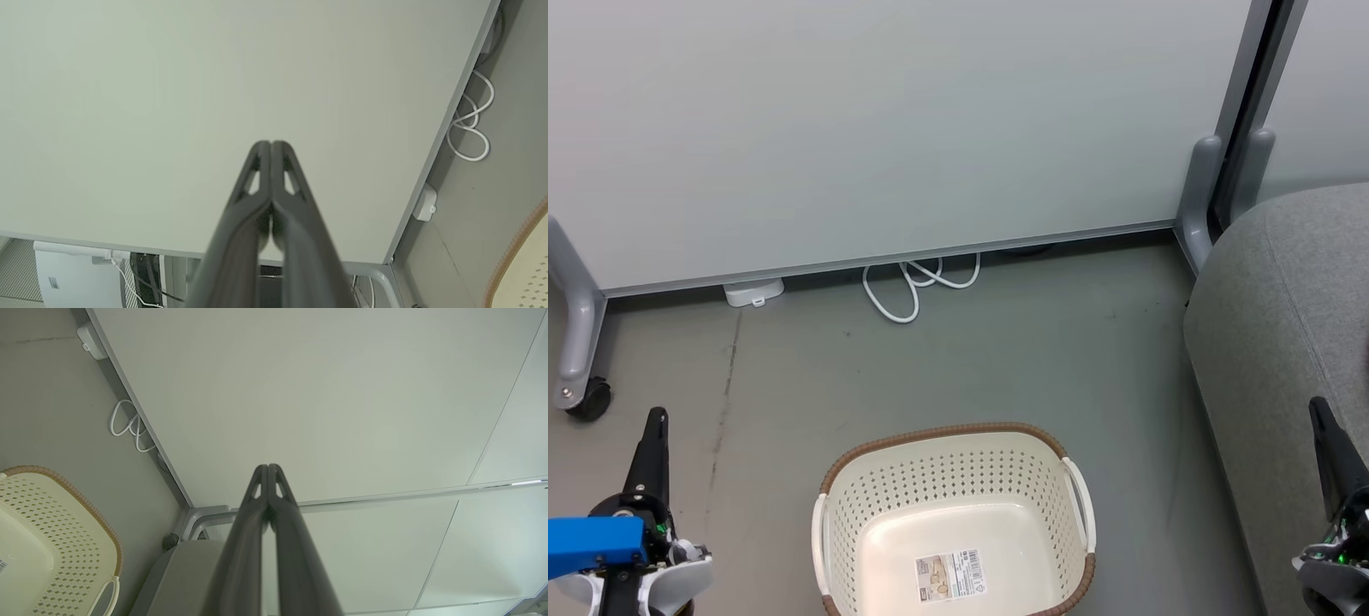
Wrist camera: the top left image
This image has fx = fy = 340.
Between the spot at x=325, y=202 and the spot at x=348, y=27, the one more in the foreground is the spot at x=348, y=27.
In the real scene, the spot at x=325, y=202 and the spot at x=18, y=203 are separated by 80.5 cm, point to point.
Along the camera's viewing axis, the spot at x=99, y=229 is 92.0 cm out.
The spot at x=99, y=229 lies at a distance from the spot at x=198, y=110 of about 47.5 cm.
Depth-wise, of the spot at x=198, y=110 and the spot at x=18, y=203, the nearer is the spot at x=198, y=110.
